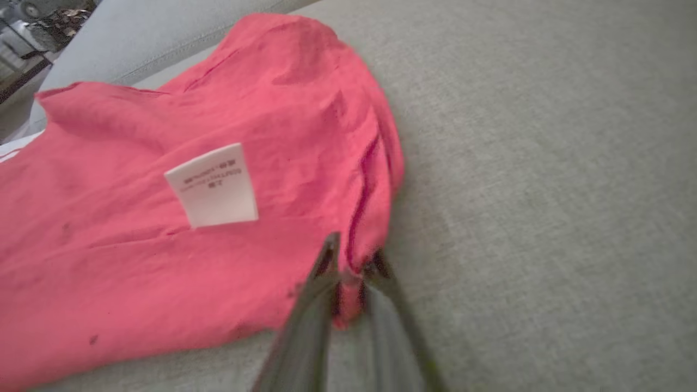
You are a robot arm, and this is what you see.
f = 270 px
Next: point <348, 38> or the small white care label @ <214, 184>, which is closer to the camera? The small white care label @ <214, 184> is nearer.
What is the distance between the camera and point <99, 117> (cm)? Its depth is about 15.3 centimetres.
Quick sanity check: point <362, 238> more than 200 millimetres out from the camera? No.
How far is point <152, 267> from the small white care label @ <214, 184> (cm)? About 4.5 centimetres apart.
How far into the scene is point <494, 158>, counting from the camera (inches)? Depth: 4.4 inches.
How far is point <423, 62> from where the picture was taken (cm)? Estimated at 15.3 centimetres.
